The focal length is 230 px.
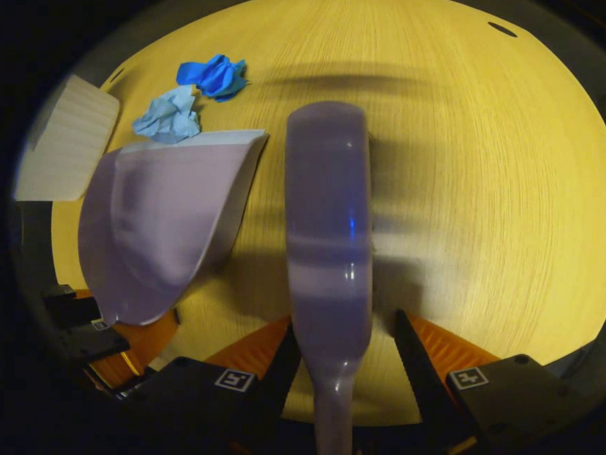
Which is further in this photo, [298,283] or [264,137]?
[264,137]

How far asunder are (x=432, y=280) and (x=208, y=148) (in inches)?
7.58

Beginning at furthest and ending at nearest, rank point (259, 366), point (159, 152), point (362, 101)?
point (159, 152)
point (362, 101)
point (259, 366)

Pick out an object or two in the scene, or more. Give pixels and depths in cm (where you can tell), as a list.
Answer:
- bin (68, 140)
- wads (167, 115)
- lilac broom (328, 219): 8.4 cm
- dustpan (160, 219)

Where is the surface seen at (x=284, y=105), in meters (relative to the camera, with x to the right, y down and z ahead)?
(-0.017, -0.099, 0.143)

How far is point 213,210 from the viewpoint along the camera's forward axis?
15.7 cm

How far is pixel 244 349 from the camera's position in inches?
3.64

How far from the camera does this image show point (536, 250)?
92mm

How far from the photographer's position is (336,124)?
8.3 centimetres

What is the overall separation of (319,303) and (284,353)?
36mm

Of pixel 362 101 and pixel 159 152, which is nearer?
pixel 362 101

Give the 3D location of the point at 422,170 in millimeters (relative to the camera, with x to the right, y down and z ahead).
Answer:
(70, -39, 118)

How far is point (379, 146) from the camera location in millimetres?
125

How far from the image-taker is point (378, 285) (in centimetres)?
12.8

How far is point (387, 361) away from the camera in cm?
12.7

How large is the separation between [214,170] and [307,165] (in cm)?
10.1

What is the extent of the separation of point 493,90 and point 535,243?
13.7 cm

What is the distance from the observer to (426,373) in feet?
0.202
